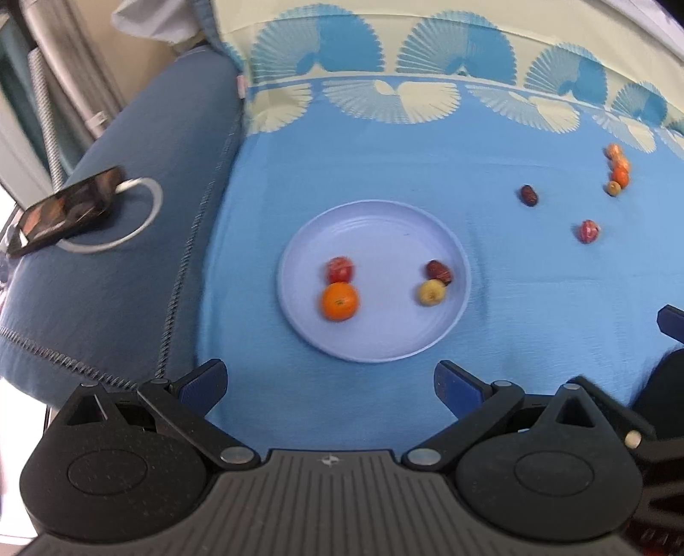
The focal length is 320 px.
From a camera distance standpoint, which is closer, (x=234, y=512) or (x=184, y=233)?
(x=234, y=512)

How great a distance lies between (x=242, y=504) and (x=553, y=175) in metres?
0.570

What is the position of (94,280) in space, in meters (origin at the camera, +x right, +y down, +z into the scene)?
(-0.212, -0.004, 0.224)

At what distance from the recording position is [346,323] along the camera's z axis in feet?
1.069

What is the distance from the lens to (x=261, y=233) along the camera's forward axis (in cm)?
40.4

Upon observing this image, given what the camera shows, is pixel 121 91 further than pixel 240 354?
Yes

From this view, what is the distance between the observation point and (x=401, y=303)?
33.1cm

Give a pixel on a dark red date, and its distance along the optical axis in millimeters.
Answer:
(438, 270), 327 millimeters

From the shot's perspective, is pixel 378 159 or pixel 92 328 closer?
pixel 92 328

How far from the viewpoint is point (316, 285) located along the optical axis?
1.143ft

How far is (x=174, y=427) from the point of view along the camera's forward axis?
0.067 meters

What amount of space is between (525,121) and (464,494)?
2.210 feet

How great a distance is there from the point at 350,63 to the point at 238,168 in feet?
1.079

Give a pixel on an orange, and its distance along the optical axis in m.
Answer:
(339, 302), 0.311 m

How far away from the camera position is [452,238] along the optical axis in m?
0.340

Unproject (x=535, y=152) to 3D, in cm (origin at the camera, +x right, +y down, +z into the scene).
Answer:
(35.5, -23.4, 43.9)

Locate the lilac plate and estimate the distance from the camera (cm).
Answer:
[385,342], 31.0 cm

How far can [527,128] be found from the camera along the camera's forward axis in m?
0.472

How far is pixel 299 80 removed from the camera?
55.3cm

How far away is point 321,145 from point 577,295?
0.448m

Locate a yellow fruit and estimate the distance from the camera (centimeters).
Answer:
(432, 292), 31.4 centimeters

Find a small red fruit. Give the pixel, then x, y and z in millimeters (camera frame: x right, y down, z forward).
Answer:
(340, 270), at (7, -16, 333)

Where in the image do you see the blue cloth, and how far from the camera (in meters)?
[385, 154], 0.467 meters
